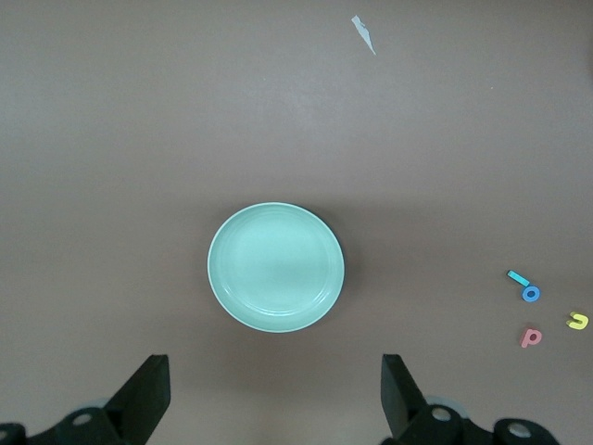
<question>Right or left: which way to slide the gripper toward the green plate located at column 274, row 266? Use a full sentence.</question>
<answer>Relative to the gripper, the green plate located at column 274, row 266 is on the left.</answer>
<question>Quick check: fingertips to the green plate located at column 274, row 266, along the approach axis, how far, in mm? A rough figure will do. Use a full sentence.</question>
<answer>Moving straight along its axis, the tool tip reaches the level of the green plate located at column 274, row 266 after 373 millimeters.</answer>
